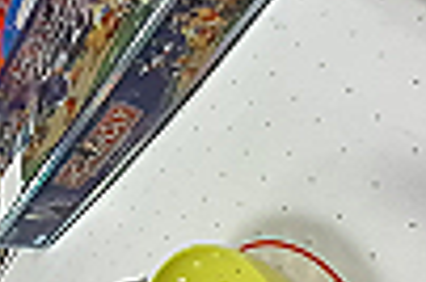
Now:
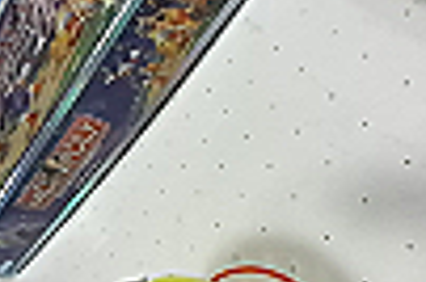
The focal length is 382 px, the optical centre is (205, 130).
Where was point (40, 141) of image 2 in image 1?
[78, 124]
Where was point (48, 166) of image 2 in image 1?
[84, 148]
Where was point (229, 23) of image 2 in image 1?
[255, 20]
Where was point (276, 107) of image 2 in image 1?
[297, 99]
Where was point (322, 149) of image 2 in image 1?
[339, 138]
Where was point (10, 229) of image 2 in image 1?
[47, 204]
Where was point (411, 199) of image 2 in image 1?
[416, 184]
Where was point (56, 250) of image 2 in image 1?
[88, 225]
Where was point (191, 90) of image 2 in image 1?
[218, 81]
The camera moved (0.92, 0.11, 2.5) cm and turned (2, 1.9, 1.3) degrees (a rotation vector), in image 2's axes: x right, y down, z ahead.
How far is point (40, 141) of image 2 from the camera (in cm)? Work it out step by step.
In image 1: (78, 124)
Lens distortion: small
Without the rotation = (78, 124) rotated by (-2, -1.9, -1.3) degrees = (64, 140)
Parallax in x = 64 - 40 = 24 px
Pixels from centre = 64 - 205 = -141 px
Depth = (focal length · move right - pixels from centre · move ahead) / parallax = (382 · 0.92 - (-141) · 2.5) / 24 = (351.44 - (-352.5)) / 24 = 703.94 / 24 = 29.3 cm
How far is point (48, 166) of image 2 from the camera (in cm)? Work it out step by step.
In image 1: (84, 148)
Lens distortion: small
Without the rotation = (84, 148) rotated by (-2, -1.9, -1.3) degrees = (70, 165)
Parallax in x = 70 - 48 = 22 px
Pixels from centre = 70 - 205 = -135 px
Depth = (focal length · move right - pixels from centre · move ahead) / parallax = (382 · 0.92 - (-135) · 2.5) / 22 = (351.44 - (-337.5)) / 22 = 688.94 / 22 = 31.3 cm
